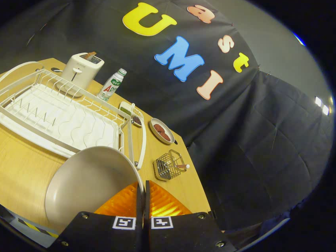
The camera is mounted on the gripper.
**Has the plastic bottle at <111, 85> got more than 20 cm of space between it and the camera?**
yes

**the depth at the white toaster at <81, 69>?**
32.2 cm

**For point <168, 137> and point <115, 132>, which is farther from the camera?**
point <168, 137>

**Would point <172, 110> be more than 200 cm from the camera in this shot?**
no

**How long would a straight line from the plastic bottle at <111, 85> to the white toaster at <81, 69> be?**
15.6 cm

